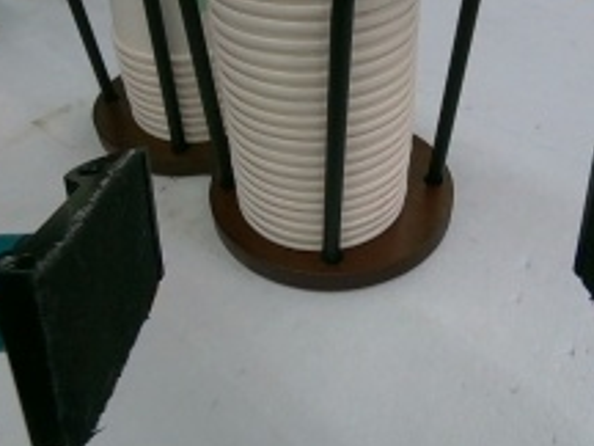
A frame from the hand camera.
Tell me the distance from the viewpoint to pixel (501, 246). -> 24.8 cm
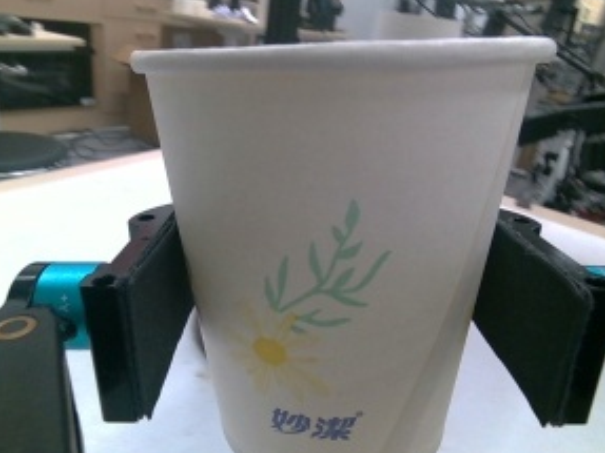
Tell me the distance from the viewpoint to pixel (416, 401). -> 7.7 cm
